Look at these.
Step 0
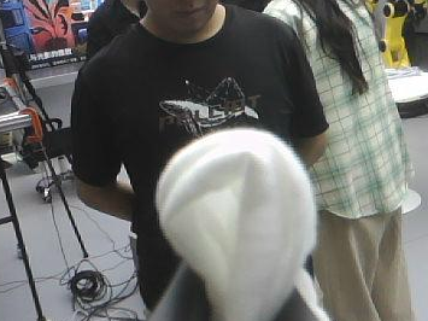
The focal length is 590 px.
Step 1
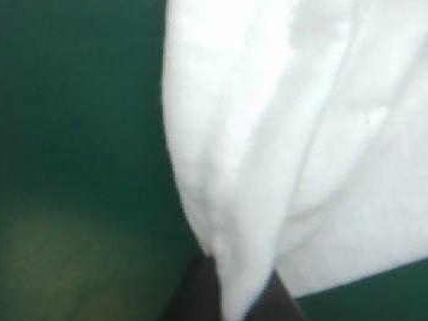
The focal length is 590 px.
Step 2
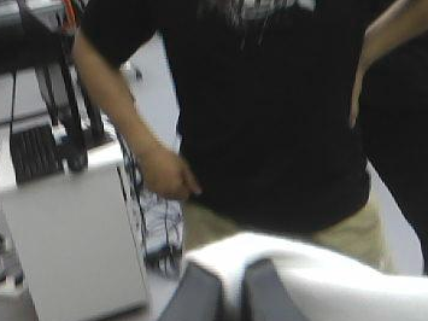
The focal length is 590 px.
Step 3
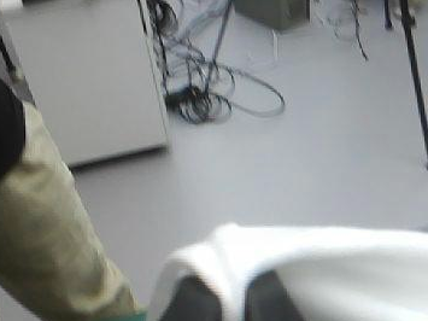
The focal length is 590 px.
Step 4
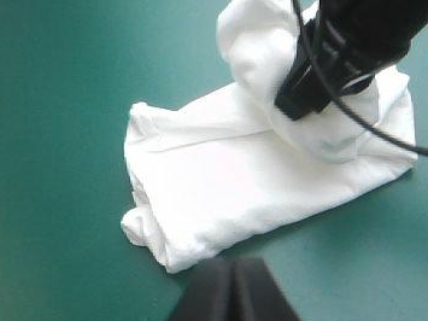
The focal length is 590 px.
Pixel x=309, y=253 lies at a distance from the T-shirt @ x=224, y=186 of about 9 cm.
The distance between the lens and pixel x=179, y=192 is 49 cm.
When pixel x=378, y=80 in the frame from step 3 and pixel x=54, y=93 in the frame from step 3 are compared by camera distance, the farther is pixel x=378, y=80 in the frame from step 3.
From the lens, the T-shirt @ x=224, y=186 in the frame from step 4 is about 50 cm away.
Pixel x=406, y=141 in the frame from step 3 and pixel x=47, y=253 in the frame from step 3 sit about 138 cm from each other.
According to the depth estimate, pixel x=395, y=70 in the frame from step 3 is 212 cm from the camera.
